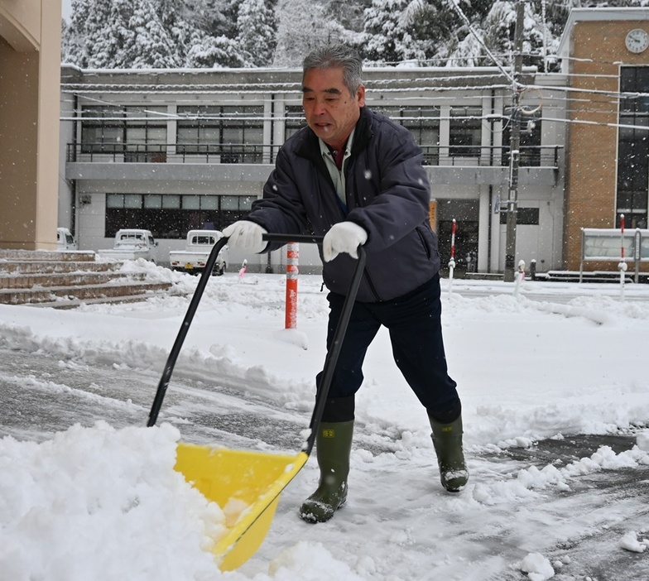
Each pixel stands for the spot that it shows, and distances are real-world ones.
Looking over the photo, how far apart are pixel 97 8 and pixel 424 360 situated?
1647 inches

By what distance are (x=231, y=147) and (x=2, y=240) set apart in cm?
1906

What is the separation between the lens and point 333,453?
3082mm

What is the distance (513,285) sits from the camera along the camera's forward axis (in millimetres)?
22297

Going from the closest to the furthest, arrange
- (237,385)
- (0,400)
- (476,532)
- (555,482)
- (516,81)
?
(476,532), (555,482), (0,400), (237,385), (516,81)

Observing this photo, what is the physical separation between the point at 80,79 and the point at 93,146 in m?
2.83

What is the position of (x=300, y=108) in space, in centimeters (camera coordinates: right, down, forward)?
(-98, -754, 2972)

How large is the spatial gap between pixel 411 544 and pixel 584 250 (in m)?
24.2

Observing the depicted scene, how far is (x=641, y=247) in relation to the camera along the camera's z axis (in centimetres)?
2475

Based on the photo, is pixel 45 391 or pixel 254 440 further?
pixel 45 391

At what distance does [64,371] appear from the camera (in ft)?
18.2

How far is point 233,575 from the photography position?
81.0 inches

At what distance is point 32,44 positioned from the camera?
12672 mm

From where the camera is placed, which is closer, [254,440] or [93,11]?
[254,440]

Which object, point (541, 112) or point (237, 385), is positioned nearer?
point (237, 385)

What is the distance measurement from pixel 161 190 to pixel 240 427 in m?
28.1

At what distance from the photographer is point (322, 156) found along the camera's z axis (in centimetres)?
294

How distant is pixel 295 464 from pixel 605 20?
29536mm

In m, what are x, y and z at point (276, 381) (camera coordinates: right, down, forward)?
(-0.35, 0.67, 5.30)

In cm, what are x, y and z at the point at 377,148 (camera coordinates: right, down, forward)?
(21, -56, 284)

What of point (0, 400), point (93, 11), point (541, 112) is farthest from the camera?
point (93, 11)

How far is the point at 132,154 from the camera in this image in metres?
31.7

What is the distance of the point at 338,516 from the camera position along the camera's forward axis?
2967mm
